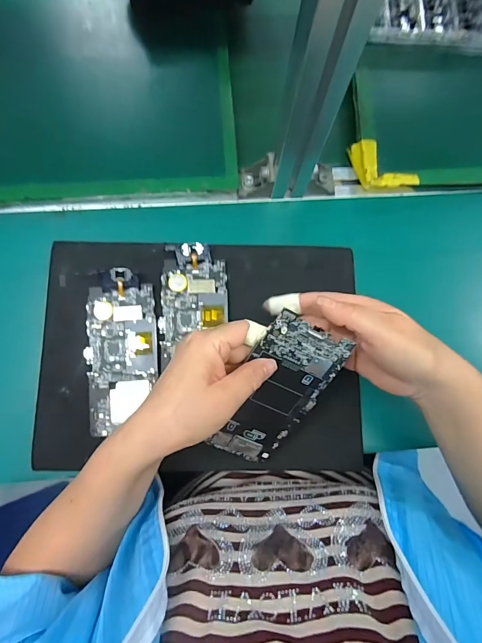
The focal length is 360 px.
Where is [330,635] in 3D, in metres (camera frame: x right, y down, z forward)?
(0.050, 0.176, 0.203)

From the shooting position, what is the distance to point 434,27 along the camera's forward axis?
0.451 m

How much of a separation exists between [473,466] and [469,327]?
0.912 meters

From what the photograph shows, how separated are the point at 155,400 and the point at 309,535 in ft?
0.498

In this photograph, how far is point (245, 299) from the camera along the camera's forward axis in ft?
1.371

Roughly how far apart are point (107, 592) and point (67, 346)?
9.22 inches

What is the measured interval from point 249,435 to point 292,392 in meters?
0.062

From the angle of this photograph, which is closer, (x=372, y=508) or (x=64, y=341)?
(x=372, y=508)

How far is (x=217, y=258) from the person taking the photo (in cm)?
40.9

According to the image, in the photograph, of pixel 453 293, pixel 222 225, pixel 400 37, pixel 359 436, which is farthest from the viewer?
pixel 453 293

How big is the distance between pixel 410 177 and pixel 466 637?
42.9 cm

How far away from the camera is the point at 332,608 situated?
0.715 feet

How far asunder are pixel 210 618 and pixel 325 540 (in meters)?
0.091

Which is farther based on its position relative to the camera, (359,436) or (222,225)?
(222,225)

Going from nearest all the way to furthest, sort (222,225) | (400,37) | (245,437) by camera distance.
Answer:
(245,437) < (400,37) < (222,225)

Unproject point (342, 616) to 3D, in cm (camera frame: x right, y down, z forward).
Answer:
(6.0, 17.3, 21.3)

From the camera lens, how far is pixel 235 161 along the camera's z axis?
1.396 feet

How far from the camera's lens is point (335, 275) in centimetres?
41.6

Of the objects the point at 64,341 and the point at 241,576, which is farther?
the point at 64,341

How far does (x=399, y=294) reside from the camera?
1.174 m

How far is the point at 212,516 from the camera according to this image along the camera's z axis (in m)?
0.298

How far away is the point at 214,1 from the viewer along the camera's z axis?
1.488 feet

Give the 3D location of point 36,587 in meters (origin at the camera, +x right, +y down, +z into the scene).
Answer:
(-0.153, 0.198, 0.270)
